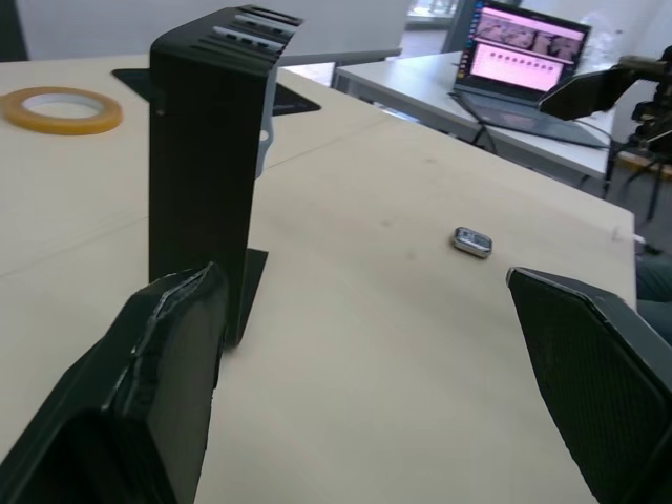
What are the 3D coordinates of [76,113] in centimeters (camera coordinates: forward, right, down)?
(45.6, -28.8, -15.5)

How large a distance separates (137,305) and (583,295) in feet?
0.248

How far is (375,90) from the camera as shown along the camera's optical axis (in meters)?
1.067

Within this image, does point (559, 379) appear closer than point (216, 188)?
Yes

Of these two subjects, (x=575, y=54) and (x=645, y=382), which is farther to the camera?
(x=575, y=54)

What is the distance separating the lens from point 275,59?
0.159 meters

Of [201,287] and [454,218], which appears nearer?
[201,287]

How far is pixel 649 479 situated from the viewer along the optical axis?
5.9 cm

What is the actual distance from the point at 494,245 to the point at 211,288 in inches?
15.74

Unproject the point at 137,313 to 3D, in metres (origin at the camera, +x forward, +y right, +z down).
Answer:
(0.065, -0.031, 0.009)

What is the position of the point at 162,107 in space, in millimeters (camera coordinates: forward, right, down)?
(153, -64, -54)

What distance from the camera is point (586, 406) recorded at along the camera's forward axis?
0.072m

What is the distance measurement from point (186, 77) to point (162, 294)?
0.349 feet

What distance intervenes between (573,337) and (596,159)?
103.4 centimetres

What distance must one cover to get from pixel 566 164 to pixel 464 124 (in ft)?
0.779

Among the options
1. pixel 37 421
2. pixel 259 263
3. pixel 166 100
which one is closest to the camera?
pixel 37 421

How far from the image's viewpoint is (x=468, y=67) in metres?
1.131

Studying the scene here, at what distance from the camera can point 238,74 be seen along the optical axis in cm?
14.7

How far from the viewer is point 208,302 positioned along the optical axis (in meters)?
0.080

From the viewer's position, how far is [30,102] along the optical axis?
0.449 m

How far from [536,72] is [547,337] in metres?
1.294

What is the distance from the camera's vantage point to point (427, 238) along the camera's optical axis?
1.356ft

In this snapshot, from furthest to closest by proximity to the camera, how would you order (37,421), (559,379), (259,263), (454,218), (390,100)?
(390,100) > (454,218) > (259,263) > (559,379) > (37,421)
